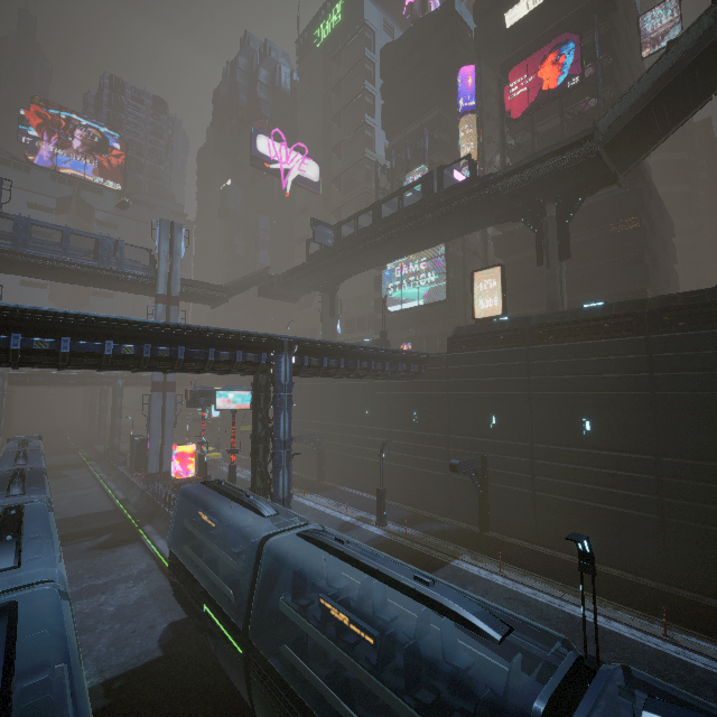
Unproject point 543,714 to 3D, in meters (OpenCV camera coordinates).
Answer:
(2.63, 5.05, 5.09)

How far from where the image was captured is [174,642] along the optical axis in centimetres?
1474

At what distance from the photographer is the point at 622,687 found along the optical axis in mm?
11156

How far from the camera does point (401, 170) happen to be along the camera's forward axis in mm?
47469

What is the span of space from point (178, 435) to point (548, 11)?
8401cm

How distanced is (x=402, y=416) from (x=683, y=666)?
20.0 m

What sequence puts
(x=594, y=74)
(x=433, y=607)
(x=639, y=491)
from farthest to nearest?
(x=594, y=74) → (x=639, y=491) → (x=433, y=607)

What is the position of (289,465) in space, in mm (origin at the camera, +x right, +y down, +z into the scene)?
(-3724, 5782, 19375)

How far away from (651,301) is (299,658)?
22281 mm

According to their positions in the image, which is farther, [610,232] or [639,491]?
[610,232]

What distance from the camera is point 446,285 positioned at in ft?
130

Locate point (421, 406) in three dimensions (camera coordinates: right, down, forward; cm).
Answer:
(503, 379, 2850)

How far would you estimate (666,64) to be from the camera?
751 inches

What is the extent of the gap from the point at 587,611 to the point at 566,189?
24.7m

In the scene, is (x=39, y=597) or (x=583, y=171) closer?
(x=39, y=597)

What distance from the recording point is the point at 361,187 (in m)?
58.8

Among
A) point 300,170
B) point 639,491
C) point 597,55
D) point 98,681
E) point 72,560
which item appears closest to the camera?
point 98,681

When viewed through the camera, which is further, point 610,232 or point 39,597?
point 610,232

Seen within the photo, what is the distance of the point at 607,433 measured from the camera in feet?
63.1

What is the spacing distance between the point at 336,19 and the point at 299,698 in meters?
91.6

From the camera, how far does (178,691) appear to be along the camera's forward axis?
40.4 ft

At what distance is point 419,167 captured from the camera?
41781 millimetres

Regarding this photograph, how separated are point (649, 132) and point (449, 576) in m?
27.8
